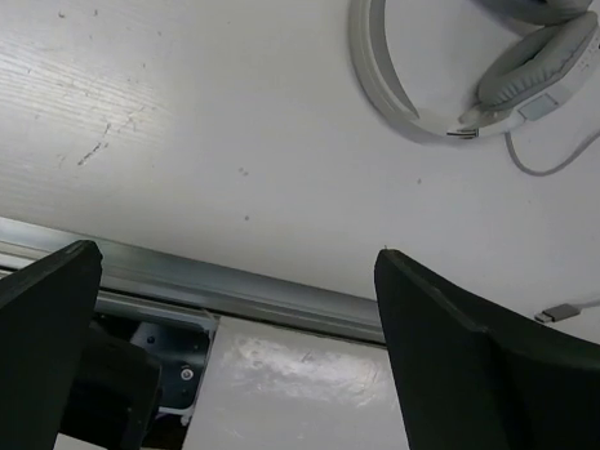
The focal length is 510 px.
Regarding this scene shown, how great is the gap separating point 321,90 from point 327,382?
0.268 meters

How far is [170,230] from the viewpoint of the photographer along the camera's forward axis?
0.420m

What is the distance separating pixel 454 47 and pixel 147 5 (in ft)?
0.955

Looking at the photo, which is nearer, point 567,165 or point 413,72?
point 413,72

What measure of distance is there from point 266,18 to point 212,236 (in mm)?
193

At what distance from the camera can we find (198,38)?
40.7 cm

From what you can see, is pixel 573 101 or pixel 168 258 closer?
pixel 168 258

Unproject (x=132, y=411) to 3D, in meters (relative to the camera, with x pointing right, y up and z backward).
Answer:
(-0.094, -0.105, -0.282)

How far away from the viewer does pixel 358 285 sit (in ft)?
1.605

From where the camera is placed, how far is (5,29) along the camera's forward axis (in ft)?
1.163

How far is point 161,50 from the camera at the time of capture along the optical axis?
398mm

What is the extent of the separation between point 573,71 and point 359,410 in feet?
1.163

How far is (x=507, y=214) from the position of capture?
54.1 cm

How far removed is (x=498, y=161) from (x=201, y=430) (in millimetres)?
386

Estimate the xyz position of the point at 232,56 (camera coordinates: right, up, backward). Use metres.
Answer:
(-0.057, 0.143, -0.419)

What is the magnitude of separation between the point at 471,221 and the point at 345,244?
14.0 centimetres

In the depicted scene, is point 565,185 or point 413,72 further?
point 565,185

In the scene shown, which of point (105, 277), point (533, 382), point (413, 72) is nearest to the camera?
point (533, 382)

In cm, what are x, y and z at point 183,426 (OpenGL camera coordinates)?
(-10.2, -17.5, -44.2)

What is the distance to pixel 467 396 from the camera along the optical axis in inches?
3.52

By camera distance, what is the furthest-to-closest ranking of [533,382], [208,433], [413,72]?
[413,72] > [208,433] > [533,382]

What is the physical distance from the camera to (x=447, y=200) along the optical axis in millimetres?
512

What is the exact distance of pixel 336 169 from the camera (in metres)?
0.466
